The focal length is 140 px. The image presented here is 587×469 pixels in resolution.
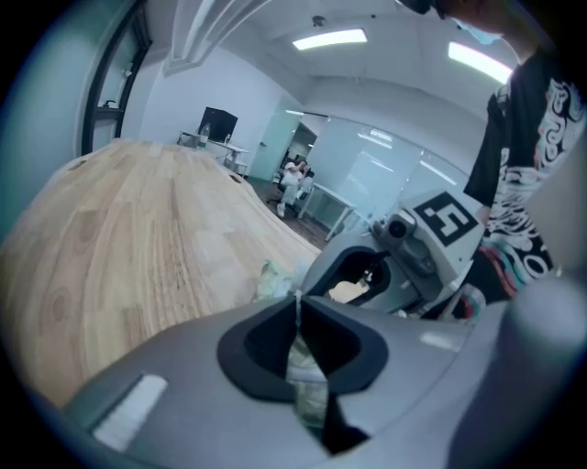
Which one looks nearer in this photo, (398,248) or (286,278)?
(398,248)

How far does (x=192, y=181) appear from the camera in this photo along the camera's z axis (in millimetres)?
403

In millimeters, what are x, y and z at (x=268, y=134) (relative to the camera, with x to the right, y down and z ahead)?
(-730, -2541, 3254)

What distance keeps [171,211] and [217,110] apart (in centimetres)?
249.6

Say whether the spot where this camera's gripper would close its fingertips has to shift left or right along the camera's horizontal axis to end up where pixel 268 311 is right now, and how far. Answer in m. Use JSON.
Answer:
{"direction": "left", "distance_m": 0.025}

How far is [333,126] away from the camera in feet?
9.639

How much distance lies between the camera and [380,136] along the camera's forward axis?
92.72 inches

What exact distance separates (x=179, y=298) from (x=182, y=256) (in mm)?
72

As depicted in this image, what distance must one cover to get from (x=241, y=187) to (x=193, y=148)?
820mm

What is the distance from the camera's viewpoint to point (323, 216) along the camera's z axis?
313.6cm

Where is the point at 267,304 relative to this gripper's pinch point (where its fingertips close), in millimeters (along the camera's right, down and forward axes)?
(-28, 1, -19)

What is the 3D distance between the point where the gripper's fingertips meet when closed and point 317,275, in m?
0.022

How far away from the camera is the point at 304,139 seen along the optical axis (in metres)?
3.677

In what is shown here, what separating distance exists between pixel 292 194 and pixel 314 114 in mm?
2742

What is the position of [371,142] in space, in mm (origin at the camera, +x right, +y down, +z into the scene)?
(1634, -1868, 2486)

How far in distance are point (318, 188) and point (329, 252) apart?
263.8cm

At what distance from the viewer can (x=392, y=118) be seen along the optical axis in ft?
6.835

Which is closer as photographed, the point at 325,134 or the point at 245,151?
the point at 245,151

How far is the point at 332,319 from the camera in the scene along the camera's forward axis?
0.070m

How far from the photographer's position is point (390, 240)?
0.408 ft

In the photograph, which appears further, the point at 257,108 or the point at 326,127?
the point at 326,127

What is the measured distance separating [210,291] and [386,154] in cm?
336.1

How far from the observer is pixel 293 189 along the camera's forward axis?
2.482 m

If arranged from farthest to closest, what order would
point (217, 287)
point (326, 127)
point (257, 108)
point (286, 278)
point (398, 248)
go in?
point (326, 127)
point (257, 108)
point (217, 287)
point (286, 278)
point (398, 248)

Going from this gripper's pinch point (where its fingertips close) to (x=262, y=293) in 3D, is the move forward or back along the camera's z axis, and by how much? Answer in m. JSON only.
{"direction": "forward", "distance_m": 0.025}

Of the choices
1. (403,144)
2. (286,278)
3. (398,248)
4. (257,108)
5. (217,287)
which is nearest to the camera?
(398,248)

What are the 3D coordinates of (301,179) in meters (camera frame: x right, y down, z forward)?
(0.117, -0.999, 2.688)
